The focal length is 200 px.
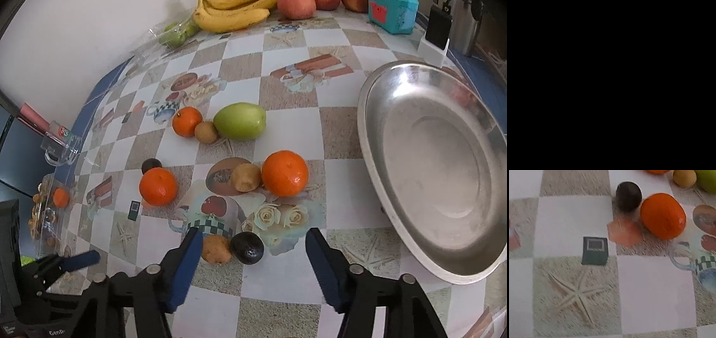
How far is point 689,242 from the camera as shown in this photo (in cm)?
17.7

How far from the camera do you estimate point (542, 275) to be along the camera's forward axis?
142mm

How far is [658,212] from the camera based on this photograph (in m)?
0.144

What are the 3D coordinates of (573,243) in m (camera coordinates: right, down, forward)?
(-0.031, -0.009, 0.156)

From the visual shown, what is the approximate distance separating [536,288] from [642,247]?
0.092m

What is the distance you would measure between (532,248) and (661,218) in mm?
103

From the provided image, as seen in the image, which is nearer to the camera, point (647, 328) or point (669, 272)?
point (647, 328)

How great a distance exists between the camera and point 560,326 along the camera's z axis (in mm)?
131

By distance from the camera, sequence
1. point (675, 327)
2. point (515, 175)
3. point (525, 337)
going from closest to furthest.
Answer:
point (525, 337) < point (675, 327) < point (515, 175)

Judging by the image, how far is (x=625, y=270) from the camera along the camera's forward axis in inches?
6.08

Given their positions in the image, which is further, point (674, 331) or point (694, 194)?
point (694, 194)

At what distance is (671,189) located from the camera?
0.200 meters

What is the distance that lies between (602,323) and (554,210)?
0.343 ft

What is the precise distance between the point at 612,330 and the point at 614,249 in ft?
0.210

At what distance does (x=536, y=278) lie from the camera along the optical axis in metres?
0.141

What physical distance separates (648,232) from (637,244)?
0.056 ft

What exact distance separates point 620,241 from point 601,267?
0.029 m

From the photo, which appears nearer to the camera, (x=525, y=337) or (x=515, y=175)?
(x=525, y=337)

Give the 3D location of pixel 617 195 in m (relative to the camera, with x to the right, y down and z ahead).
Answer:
(0.004, -0.052, 0.167)

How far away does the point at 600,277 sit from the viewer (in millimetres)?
149

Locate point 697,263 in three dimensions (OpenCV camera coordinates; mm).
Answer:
(79, 6, 169)

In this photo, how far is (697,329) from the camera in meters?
0.147

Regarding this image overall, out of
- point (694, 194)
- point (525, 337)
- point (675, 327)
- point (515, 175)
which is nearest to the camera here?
point (525, 337)
